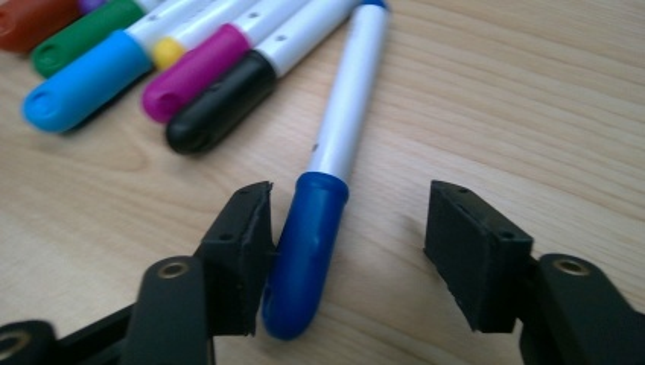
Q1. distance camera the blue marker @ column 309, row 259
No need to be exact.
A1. I'd say 8 centimetres.

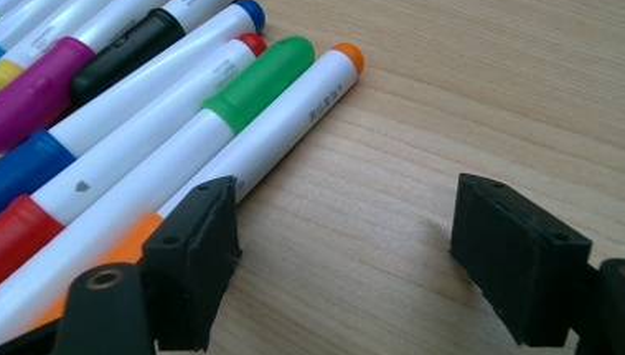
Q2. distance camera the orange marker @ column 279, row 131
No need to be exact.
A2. I'd say 11 centimetres.

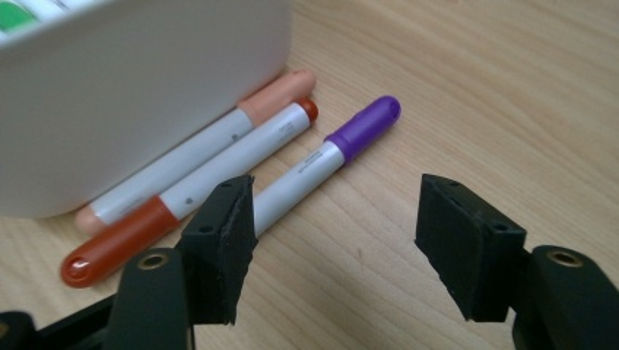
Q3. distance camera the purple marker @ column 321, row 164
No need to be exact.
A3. I'd say 15 centimetres.

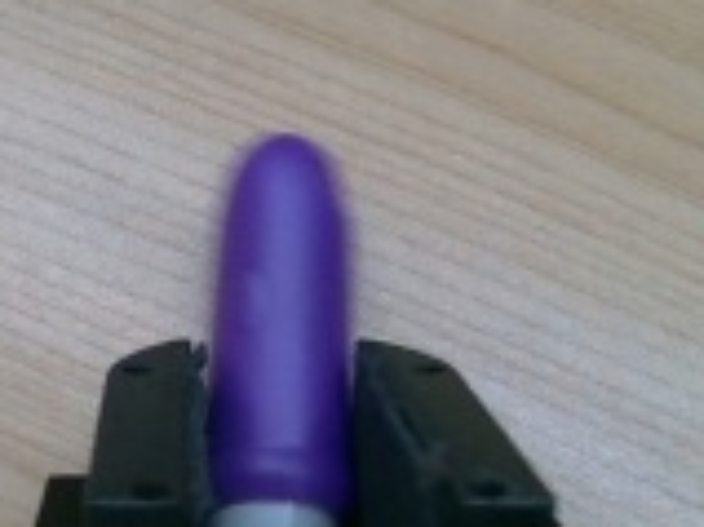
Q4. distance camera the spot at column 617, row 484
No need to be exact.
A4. I'd say 12 centimetres.

